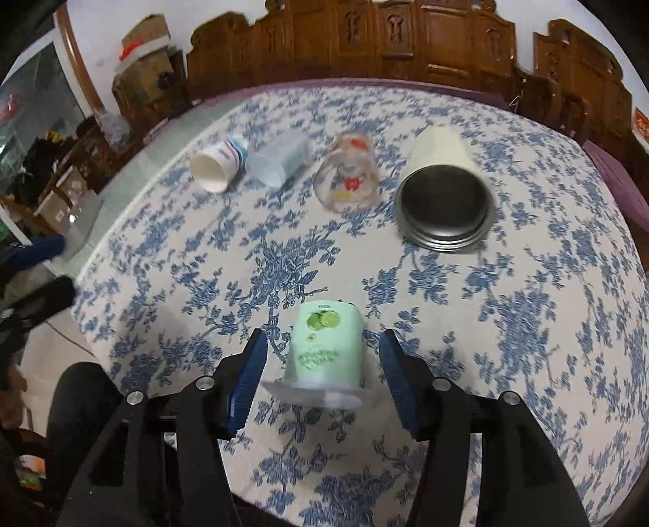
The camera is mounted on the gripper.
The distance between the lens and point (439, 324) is 7.2 in.
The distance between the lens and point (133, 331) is 8.9 in.
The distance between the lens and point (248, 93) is 44.2 in.
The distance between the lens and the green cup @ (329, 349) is 5.4 in.
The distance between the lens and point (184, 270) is 10.3 in.
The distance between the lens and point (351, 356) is 5.5 in.
